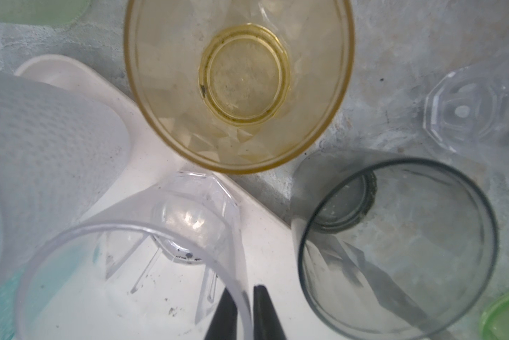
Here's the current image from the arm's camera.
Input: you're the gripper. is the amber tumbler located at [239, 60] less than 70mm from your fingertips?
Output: No.
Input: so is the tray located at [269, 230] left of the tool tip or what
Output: No.
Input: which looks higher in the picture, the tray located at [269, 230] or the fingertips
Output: The tray located at [269, 230].
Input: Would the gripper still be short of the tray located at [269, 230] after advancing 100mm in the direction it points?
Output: No.
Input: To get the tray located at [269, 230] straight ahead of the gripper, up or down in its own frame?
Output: Down.
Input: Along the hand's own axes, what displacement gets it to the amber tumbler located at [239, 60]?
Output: Left 2mm, then up 73mm, then forward 97mm.
